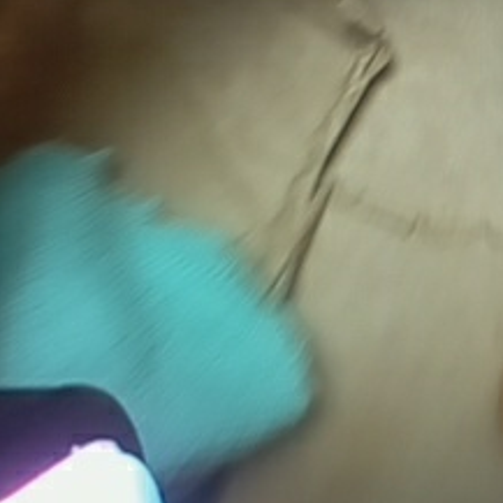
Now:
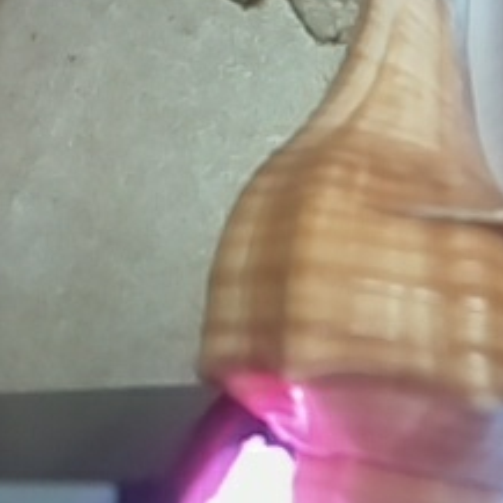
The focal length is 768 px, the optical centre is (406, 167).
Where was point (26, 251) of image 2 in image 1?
[346, 330]
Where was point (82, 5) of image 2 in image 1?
[348, 239]
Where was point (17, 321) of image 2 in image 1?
[347, 353]
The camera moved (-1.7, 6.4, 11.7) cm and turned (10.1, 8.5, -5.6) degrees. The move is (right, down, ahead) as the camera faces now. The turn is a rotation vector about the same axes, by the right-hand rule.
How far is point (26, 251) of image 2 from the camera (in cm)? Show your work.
Match in image 1: (346, 330)
Lens distortion: too large to triangulate
Depth by eye ≈ 6.3 cm
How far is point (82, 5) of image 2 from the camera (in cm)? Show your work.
Match in image 1: (348, 239)
Lens distortion: too large to triangulate
Depth by eye ≈ 6.9 cm
